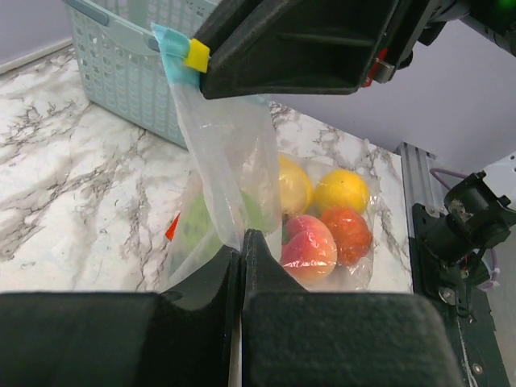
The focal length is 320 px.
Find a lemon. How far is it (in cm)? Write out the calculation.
Location: (341, 189)
Opposite edges: (314, 191), (368, 191)
Size in pixels = 368 - 314 = 54 px
Physical size: about 8.2 cm
Depth = focal length * physical size / size in pixels = 320 * 8.2 / 54 = 48.6 cm
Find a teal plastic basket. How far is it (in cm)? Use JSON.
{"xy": [121, 66], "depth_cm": 43.1}
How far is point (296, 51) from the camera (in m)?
0.134
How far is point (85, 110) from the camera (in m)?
0.502
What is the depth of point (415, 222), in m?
0.558
